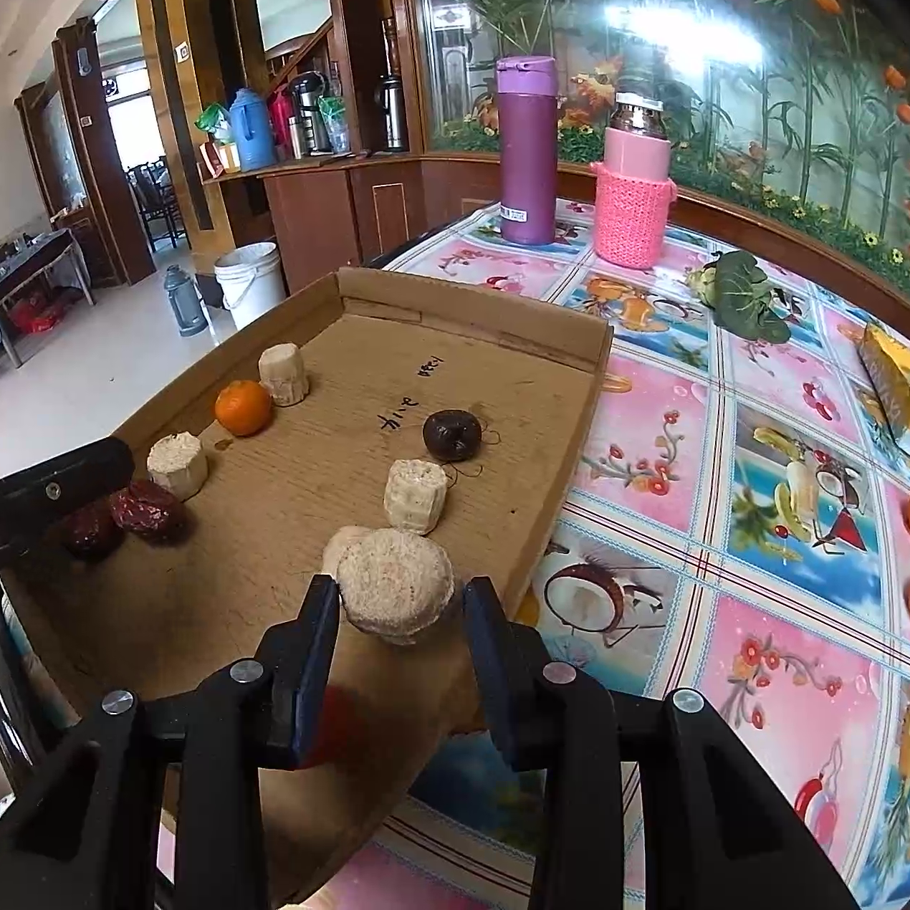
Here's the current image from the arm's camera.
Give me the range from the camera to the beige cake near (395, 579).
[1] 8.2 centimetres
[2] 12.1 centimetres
[2] 12.1 centimetres
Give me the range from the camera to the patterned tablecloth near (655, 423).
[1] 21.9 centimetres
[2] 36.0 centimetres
[1] 21.9 centimetres
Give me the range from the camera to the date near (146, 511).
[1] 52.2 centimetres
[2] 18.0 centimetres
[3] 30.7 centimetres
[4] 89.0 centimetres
[2] 18.0 centimetres
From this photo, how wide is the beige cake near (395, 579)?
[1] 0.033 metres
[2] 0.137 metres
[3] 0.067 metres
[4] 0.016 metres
[1] 0.033 metres
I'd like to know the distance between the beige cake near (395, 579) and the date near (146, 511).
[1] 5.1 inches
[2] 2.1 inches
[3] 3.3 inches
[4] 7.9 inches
[1] 5.1 inches
